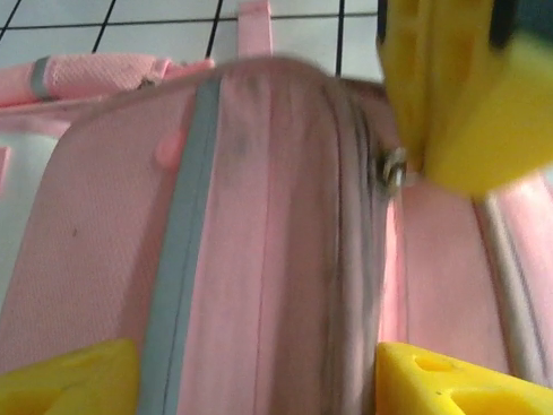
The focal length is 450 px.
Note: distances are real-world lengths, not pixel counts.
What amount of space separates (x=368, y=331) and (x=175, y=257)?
0.172ft

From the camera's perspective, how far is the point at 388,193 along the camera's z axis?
11.3cm

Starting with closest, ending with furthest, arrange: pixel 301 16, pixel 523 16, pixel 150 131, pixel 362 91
pixel 523 16 → pixel 362 91 → pixel 150 131 → pixel 301 16

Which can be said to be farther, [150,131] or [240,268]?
[150,131]

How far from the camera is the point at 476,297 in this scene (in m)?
0.124

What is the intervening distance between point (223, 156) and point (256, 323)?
0.049 meters

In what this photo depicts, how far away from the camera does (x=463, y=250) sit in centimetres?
12.9

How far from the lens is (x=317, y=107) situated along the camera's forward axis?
12.4 cm

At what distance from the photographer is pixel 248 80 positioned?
13.8cm

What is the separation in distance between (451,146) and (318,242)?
0.119 ft

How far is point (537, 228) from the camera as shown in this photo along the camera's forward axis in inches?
5.15

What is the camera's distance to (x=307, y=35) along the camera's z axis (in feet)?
1.117

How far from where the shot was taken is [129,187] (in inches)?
5.75

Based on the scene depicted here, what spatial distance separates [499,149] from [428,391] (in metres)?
0.051

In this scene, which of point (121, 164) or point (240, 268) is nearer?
point (240, 268)

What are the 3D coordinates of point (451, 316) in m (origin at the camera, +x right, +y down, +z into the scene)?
(0.047, 0.029, 0.123)

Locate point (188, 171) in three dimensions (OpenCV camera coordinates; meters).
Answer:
(-0.026, -0.011, 0.130)

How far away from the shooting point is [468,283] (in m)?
0.126

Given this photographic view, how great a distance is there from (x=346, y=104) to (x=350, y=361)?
64 millimetres

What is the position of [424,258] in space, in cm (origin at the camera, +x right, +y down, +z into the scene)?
(4.2, 1.4, 13.0)

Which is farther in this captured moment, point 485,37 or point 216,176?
point 216,176

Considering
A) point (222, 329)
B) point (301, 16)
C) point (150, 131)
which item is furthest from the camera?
point (301, 16)

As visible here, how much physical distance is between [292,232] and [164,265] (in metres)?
0.035
